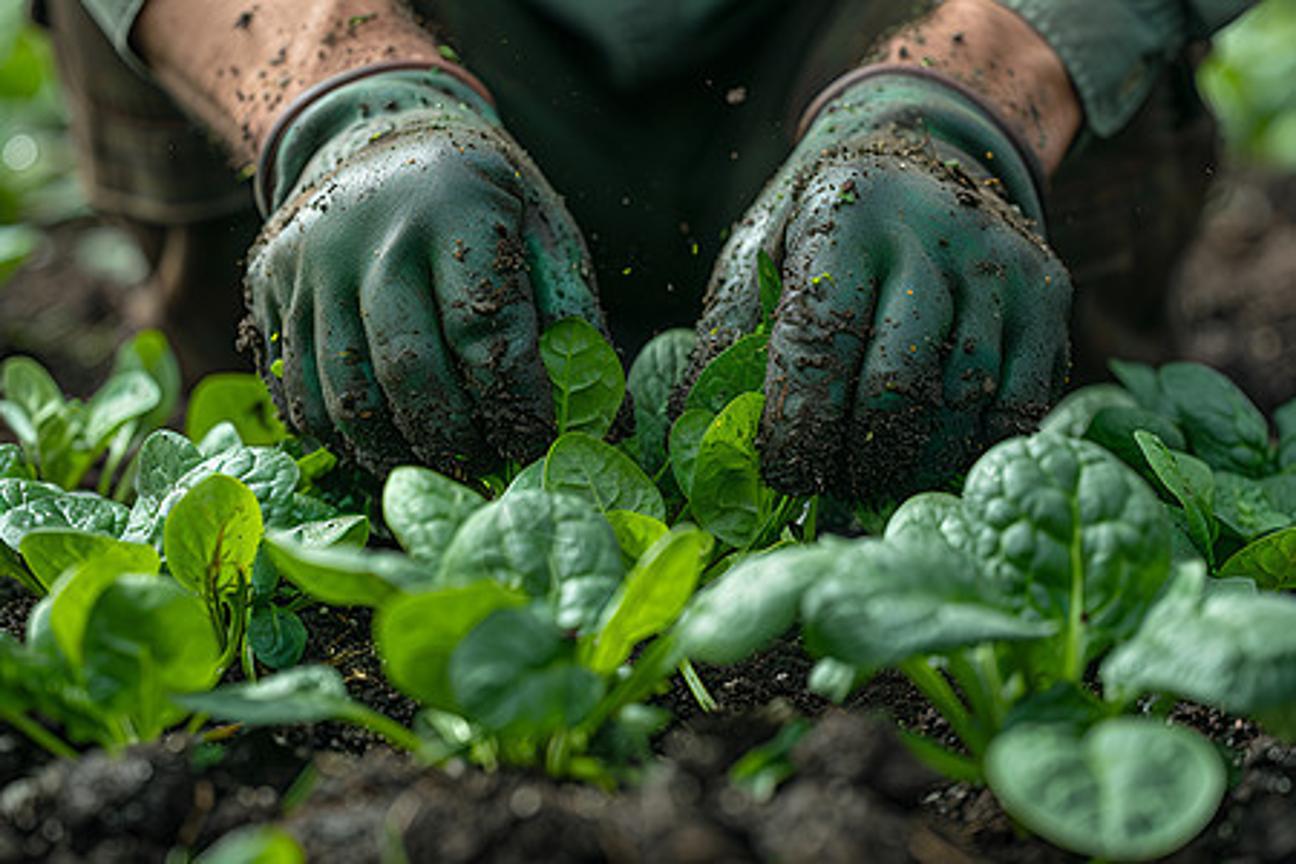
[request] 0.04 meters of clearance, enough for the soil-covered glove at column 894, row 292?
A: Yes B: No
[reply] B
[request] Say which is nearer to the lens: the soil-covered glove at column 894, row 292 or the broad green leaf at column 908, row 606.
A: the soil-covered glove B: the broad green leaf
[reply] B
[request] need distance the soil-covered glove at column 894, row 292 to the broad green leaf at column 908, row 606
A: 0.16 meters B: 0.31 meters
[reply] A
